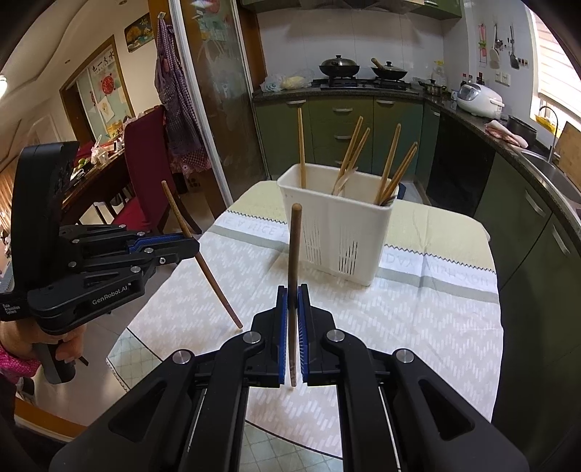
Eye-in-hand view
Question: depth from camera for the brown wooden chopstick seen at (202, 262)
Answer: ~205mm

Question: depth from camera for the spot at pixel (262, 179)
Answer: ~1822mm

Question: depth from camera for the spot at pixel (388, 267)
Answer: ~344mm

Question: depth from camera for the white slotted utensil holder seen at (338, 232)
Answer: ~273mm

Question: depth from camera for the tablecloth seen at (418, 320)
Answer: ~269mm

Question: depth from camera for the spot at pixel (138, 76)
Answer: ~1630mm

